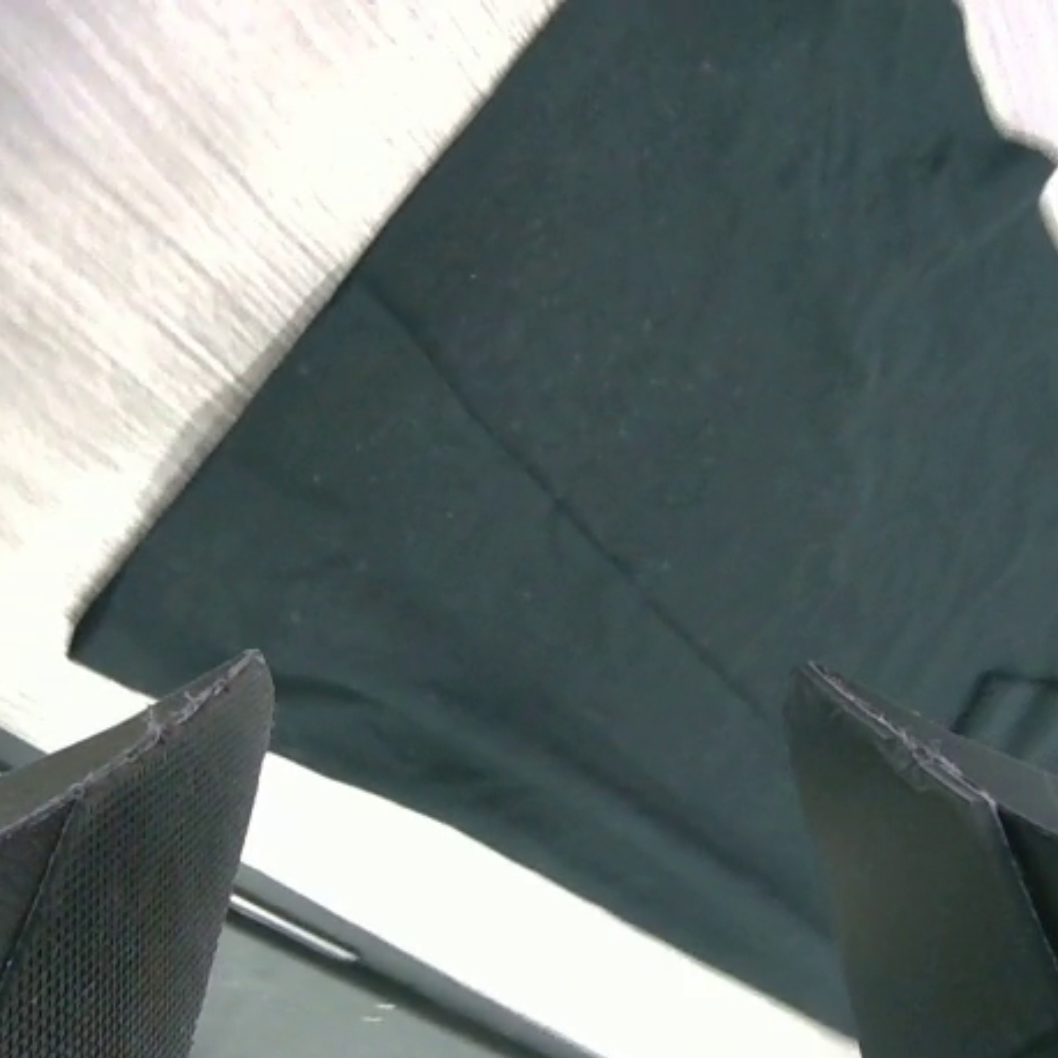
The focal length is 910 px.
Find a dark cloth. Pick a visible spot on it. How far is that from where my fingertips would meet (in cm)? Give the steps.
Where the fingertips would meet: at (536, 671), depth ≈ 14.9 cm
Dark cloth: at (710, 386), depth ≈ 33.7 cm
Forward = object depth − fingertip depth = 33.7 − 14.9 = 18.8 cm
Right of the fingertips ≈ 6.0 cm
Down from the fingertips ≈ -8.2 cm
Distance = √(forward² + right² + down²) = √(18.8² + 6.0² + (-8.2)²) = 21.4 cm
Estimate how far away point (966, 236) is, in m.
0.373
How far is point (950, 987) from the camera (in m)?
0.090
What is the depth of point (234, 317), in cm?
25.2
